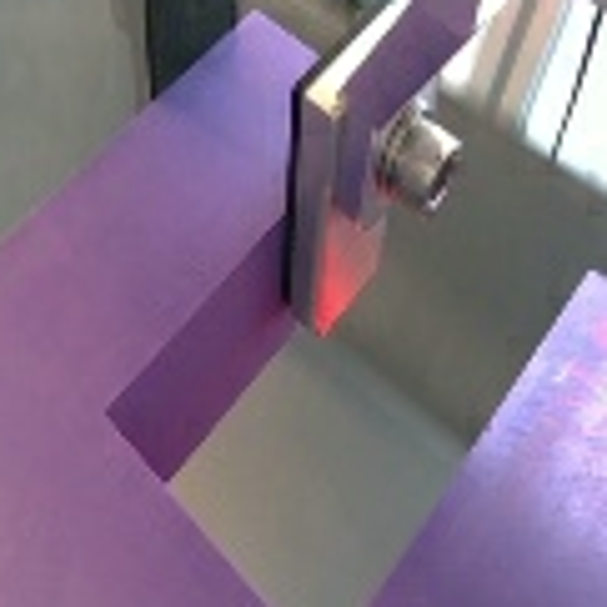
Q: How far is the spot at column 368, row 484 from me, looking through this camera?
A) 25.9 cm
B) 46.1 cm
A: B
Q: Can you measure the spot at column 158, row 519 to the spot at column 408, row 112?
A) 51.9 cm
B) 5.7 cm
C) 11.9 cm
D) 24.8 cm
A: B
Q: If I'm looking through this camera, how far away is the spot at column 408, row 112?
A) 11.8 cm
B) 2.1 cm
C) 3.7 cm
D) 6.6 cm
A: A
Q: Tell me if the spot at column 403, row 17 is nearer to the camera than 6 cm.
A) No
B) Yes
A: A
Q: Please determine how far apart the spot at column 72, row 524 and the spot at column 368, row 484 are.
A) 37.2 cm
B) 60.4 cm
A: A
